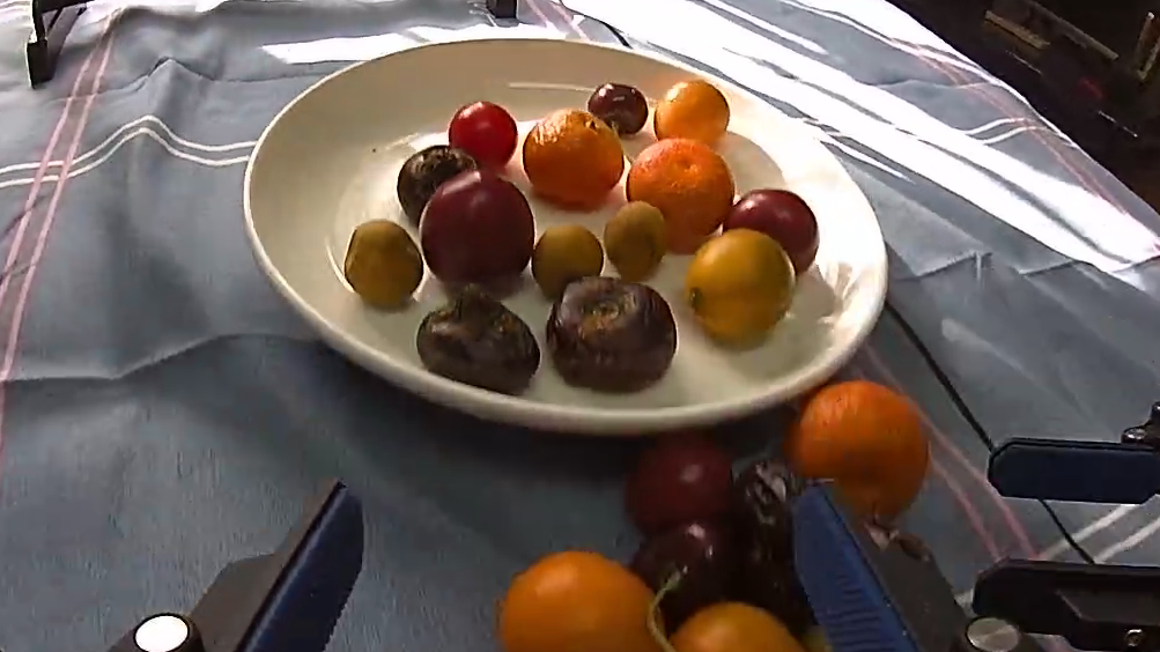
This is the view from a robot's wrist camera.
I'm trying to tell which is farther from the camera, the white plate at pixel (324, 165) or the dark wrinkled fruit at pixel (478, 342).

The white plate lies farther out.

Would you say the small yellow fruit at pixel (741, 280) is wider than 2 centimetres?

Yes

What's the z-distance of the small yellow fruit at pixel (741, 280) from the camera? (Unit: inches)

Roughly 9.3 inches.

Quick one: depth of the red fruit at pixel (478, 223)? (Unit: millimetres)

I'd say 238 millimetres.

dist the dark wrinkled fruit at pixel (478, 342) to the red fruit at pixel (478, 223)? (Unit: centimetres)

Best guess: 4.8 centimetres.

